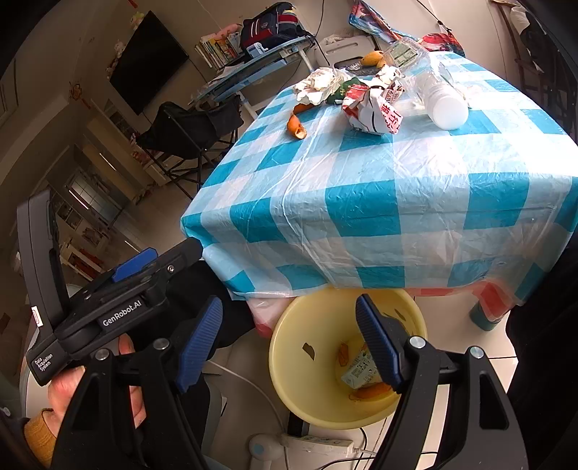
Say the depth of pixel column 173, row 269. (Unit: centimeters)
Around 13.2 cm.
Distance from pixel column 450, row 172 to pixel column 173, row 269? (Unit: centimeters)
Around 19.8 cm.
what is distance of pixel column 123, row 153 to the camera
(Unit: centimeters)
Around 274.4 cm.
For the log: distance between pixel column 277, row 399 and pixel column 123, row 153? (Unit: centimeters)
Around 406.6 cm.
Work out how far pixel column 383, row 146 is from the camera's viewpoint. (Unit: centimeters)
Around 17.0 cm.
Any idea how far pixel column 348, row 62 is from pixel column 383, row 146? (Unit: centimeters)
Around 123.5 cm.
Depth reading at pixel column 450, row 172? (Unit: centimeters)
Around 11.7 cm.
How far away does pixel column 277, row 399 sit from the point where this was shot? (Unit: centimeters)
Around 45.8 cm.
